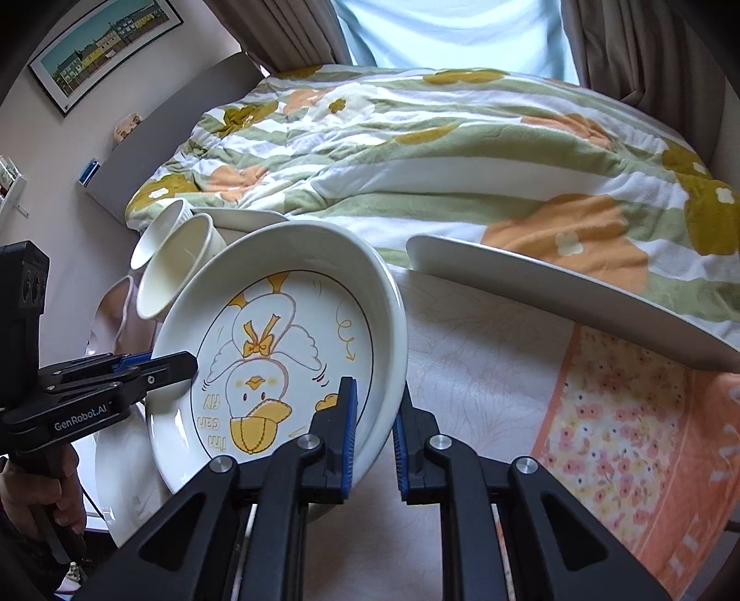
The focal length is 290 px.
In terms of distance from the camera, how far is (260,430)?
0.136 metres

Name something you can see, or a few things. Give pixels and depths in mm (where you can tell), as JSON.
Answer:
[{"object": "yellow duck drawing", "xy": [278, 352], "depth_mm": 153}, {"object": "floral cloth", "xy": [625, 439]}, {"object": "long white platter", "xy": [569, 301], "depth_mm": 128}, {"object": "bed", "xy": [440, 153], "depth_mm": 407}]

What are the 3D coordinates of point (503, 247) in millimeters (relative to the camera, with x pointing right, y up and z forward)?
(192, 100, 372)

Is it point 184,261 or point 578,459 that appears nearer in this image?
point 578,459

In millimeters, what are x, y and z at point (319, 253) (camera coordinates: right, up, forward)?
(-29, 35, 155)

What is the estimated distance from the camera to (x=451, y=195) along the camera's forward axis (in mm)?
436

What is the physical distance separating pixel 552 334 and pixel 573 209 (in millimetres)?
355

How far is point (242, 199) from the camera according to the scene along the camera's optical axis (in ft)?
2.191

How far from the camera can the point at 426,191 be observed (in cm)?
45.1

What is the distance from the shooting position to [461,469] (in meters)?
0.066

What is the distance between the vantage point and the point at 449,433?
0.456ft

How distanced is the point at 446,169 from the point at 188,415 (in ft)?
1.556

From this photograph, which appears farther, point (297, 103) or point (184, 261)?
point (297, 103)

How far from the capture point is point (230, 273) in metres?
0.179

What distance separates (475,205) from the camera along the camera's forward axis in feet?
1.376

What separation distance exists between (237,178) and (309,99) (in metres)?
0.442

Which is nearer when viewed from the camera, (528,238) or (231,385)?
(231,385)

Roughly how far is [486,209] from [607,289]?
35.2 centimetres
